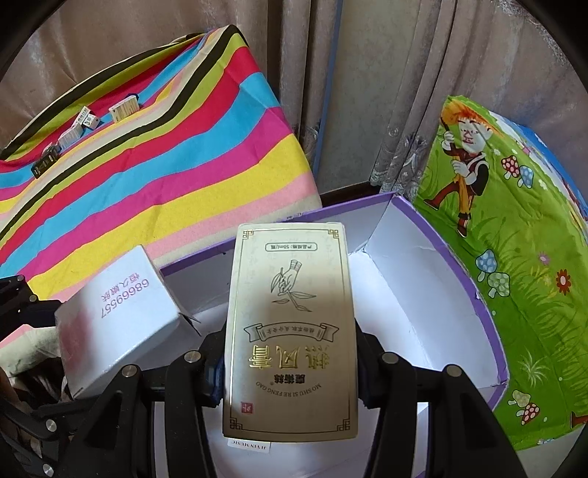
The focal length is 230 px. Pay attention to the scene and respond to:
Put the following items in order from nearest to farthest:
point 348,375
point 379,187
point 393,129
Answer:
point 348,375
point 393,129
point 379,187

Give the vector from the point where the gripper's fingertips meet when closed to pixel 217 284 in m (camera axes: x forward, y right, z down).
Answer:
(0.072, -0.070, -0.007)

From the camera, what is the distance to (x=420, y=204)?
421mm

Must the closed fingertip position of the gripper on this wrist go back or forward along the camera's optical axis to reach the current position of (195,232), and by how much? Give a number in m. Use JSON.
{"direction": "forward", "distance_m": 0.051}

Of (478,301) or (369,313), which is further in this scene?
(369,313)

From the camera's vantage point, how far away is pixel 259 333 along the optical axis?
0.085m

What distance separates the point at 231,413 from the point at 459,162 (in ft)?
1.484

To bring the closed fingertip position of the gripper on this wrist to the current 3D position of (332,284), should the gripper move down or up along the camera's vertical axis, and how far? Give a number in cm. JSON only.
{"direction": "up", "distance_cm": 2.3}

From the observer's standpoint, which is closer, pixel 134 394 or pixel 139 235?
pixel 134 394

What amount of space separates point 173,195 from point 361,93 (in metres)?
0.677

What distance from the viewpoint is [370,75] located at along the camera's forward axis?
1.695 feet

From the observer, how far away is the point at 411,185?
33.64 inches

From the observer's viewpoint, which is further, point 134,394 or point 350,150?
point 350,150

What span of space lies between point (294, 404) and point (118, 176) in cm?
31.6

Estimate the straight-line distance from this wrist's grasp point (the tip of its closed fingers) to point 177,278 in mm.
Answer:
102

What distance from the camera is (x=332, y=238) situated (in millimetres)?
102

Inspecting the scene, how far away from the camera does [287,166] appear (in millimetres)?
204

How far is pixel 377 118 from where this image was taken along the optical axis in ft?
2.268

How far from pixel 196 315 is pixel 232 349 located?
0.168 metres

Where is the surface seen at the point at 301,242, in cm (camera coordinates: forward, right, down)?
(10.1, 0.4, -0.4)

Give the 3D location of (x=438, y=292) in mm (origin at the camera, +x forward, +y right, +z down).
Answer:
(201, 156, 43)

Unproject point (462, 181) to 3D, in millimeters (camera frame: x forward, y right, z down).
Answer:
(306, 308, -127)

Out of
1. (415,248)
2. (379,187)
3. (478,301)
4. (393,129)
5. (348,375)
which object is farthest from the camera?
(379,187)

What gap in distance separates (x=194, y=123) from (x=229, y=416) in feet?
1.086

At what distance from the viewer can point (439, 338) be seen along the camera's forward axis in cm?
20.6

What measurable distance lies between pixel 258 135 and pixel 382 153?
2.679 ft

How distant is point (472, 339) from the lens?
164 millimetres
